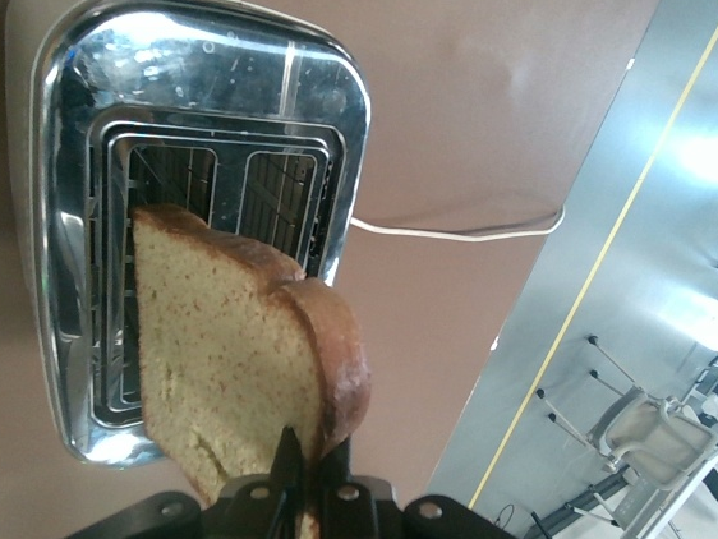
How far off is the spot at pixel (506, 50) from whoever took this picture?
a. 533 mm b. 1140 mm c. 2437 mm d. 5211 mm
a
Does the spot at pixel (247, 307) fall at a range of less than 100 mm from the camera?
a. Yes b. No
b
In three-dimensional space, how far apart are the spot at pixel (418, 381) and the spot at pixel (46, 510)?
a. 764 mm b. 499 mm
b
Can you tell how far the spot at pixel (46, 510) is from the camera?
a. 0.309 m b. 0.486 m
b
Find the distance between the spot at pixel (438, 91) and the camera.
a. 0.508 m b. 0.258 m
a
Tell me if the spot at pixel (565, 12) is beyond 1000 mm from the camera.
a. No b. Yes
a
